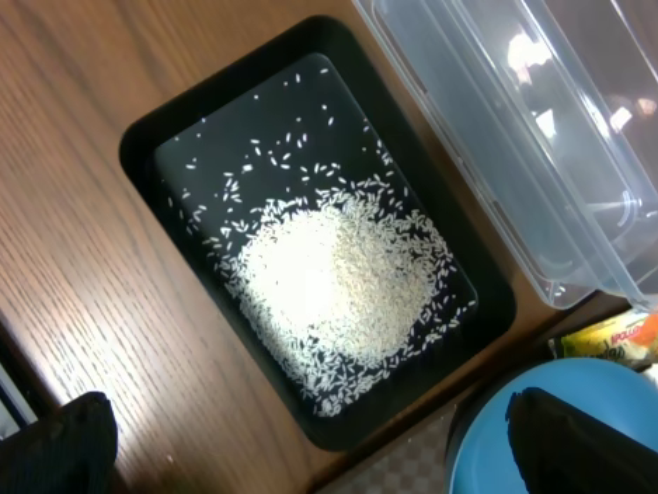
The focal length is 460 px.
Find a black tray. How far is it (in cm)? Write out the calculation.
Pixel: (143, 134)
Endpoints: (218, 73), (431, 392)
Apparent size = sqrt((431 - 218)**2 + (392 - 73)**2) = 384 px
Real size ~ 29.1 cm
Distance = focal length * real size / apparent size = 460 * 29.1 / 384 = 34.9 cm
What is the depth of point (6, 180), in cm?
32.3
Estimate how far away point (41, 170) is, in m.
0.327
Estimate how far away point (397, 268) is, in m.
0.364
